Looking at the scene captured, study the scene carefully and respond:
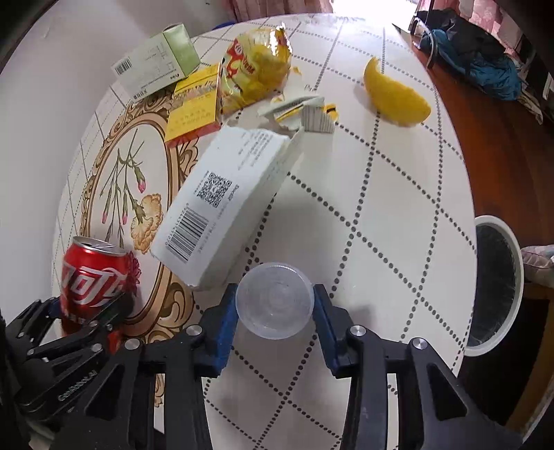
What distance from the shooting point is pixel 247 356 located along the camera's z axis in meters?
0.112

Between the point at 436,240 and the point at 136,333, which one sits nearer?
the point at 436,240

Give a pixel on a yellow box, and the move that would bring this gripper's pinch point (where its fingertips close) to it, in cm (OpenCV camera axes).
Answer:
(194, 106), offset (-7.0, -14.6, 1.9)

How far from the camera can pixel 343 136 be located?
12.3 centimetres

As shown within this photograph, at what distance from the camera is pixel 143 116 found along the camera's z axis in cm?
17.4

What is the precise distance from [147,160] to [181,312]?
5.13 inches

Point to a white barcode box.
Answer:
(225, 204)

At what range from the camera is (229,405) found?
0.354 ft

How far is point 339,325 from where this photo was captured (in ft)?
0.270

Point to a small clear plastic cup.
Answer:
(275,299)

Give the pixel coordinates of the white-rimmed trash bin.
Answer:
(499,284)

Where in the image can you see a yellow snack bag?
[258,69]

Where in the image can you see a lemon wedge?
[395,93]

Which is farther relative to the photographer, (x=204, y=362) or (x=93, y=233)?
(x=93, y=233)

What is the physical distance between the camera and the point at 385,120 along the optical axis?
0.119 meters

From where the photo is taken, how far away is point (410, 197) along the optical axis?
4.25 inches

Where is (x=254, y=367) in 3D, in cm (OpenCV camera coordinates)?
(-1.3, 7.9, 11.0)

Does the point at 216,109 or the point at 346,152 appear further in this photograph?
the point at 216,109

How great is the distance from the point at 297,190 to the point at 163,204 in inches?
3.84

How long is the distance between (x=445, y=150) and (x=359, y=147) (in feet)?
0.229

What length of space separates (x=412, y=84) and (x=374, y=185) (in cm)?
11.6

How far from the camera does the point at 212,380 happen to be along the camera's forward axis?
0.113 meters

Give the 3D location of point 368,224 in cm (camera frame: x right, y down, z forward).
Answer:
(5.1, -0.6, 11.1)
